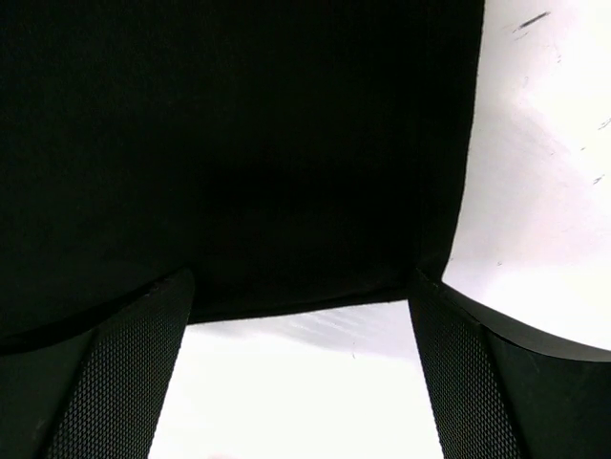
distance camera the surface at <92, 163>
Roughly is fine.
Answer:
~0.12 m.
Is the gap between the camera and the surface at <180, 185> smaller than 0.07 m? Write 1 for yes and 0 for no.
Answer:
0
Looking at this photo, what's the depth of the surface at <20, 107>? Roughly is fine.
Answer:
~0.11 m.
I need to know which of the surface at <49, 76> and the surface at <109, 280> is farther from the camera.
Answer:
The surface at <109, 280>.
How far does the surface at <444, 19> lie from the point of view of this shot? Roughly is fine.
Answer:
~0.10 m.
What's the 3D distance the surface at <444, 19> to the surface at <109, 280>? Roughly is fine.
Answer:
~0.15 m.
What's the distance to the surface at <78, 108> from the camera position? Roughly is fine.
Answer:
~0.11 m.
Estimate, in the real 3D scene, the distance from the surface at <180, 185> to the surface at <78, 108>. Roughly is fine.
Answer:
~0.04 m.
